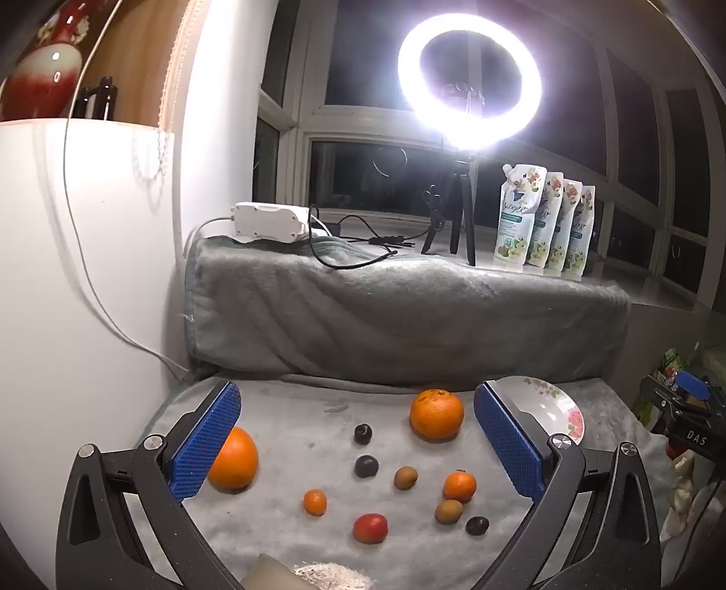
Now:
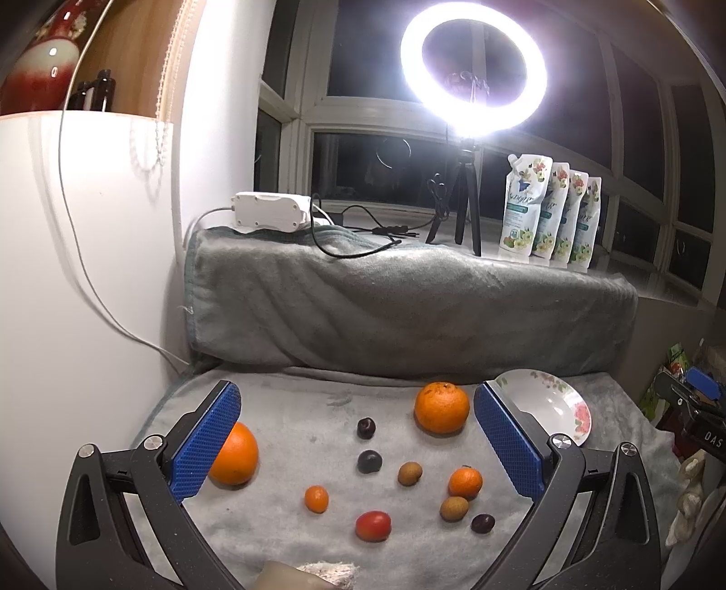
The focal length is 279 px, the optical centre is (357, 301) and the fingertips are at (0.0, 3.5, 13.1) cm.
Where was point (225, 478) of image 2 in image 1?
[224, 482]
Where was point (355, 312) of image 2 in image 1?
[351, 321]
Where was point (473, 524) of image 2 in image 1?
[467, 527]
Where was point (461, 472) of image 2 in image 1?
[455, 476]
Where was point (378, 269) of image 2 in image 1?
[374, 279]
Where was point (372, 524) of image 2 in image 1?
[369, 527]
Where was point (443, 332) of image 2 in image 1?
[437, 340]
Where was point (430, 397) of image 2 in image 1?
[425, 403]
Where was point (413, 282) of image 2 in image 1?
[407, 292]
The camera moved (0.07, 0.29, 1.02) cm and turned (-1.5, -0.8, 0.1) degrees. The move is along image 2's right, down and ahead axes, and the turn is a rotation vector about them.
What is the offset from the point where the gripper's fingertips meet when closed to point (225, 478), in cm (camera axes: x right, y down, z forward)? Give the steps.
Same point in image 1: (224, 482)
Lens distortion: too large to triangulate
Estimated depth ≈ 21.4 cm
Right of the camera ≈ -13.2 cm
Down from the camera ≈ 17.6 cm
From the fingertips = (right, down, depth) - fingertips = (-13.2, 17.6, 21.4) - (0.0, 3.5, 13.1) = (-13.2, 14.1, 8.3) cm
Between the fingers? no
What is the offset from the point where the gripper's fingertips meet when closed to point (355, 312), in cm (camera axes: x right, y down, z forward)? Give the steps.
Same point in image 1: (351, 321)
Lens distortion: small
Without the rotation = (351, 321) rotated by (1.5, 0.8, -0.1) degrees = (355, 314)
Disparity in y = 314 - 312 = 2 px, too small to triangulate
Estimated depth ≈ 36.7 cm
Right of the camera ≈ -0.3 cm
Down from the camera ≈ 1.3 cm
From the fingertips = (right, down, depth) - fingertips = (-0.3, 1.3, 36.7) - (0.0, 3.5, 13.1) = (-0.3, -2.2, 23.6) cm
Between the fingers? no
